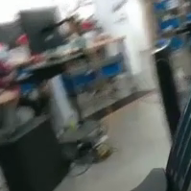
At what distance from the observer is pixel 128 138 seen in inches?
134.56

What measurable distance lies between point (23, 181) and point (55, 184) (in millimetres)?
348

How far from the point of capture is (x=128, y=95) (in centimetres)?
510.9

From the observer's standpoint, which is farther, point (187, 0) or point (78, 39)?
point (187, 0)

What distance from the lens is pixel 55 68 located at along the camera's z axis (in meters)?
3.472

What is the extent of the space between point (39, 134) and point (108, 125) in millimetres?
1537

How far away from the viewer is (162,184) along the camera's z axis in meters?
0.086

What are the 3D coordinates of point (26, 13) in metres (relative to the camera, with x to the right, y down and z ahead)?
(-0.625, -0.759, 3.111)

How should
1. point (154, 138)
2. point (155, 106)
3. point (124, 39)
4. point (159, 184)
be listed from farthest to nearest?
point (124, 39) > point (155, 106) > point (154, 138) > point (159, 184)

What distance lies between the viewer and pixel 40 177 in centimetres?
257.7

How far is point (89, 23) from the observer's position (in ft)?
17.828

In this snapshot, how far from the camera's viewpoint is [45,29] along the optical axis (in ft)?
10.837

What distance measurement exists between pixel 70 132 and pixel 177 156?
368.5 cm

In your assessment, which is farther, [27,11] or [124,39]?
[124,39]

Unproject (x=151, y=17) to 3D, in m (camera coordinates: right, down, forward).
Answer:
(1.024, -1.376, 5.614)

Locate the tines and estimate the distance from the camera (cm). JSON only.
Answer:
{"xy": [178, 177], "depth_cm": 8.4}

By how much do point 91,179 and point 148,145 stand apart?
2.386ft

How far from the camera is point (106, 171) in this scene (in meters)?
2.755
